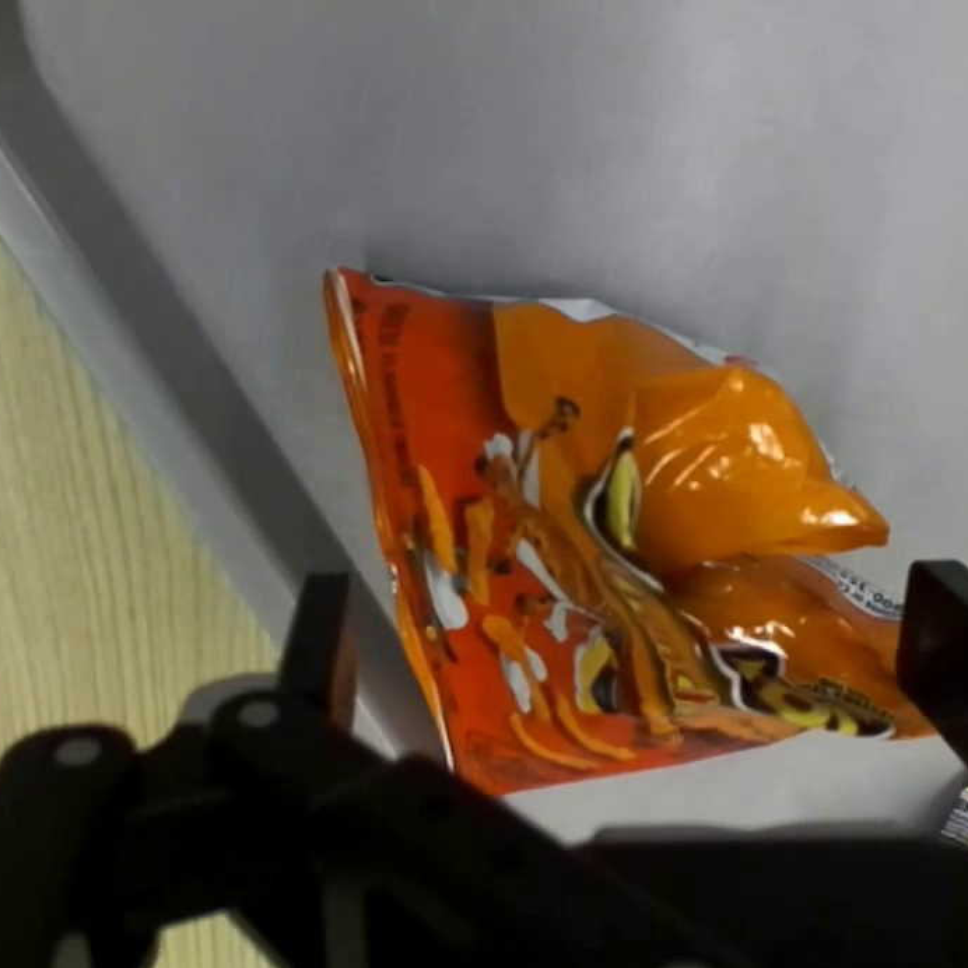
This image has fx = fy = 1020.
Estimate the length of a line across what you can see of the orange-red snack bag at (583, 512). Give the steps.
True size ≈ 8.7 cm
Opposite edges: (383, 556), (827, 460)
Apparent size = √((827 - 383)² + (556 - 460)²) = 454 px
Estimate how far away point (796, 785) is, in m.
0.250
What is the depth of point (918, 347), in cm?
21.8
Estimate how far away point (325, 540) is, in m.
0.226
